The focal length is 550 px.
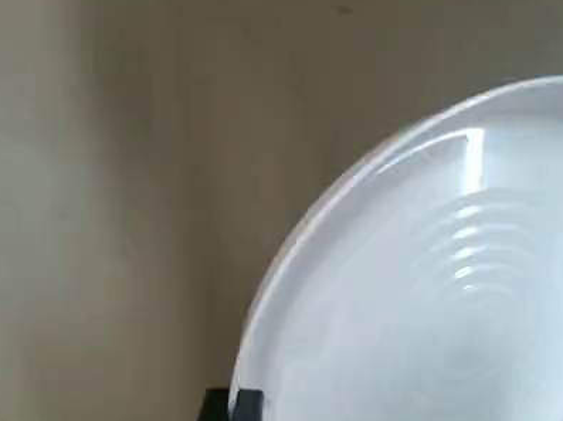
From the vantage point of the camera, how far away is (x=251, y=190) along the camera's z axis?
35.4 centimetres

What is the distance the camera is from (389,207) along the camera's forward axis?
0.167m

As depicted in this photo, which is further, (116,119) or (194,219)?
(194,219)

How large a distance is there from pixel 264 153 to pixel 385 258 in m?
0.189

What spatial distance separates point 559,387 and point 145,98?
25.6cm

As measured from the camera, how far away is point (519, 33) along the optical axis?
36.3 cm

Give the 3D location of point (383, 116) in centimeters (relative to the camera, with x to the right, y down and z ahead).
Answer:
(6.5, -6.0, 35.9)

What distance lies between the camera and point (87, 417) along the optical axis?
0.378 m

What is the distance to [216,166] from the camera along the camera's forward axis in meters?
0.345

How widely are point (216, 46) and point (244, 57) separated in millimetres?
18

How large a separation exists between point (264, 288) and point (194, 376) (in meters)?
0.260

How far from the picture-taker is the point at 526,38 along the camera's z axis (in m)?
0.365

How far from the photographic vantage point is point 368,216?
165 millimetres

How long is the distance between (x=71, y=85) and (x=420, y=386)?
0.246 metres

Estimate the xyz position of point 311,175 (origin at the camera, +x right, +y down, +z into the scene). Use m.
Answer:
(0.019, -0.023, 0.360)

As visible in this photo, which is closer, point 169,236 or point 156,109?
point 156,109

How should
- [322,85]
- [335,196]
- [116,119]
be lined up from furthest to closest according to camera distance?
[322,85] > [116,119] > [335,196]

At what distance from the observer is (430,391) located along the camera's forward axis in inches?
7.53

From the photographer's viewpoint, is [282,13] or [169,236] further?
[169,236]

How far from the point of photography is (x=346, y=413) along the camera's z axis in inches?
7.13

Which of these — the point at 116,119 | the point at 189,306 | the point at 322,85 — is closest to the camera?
the point at 116,119

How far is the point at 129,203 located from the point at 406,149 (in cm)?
22.2

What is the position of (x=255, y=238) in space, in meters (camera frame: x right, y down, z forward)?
(-0.017, 0.019, 0.365)
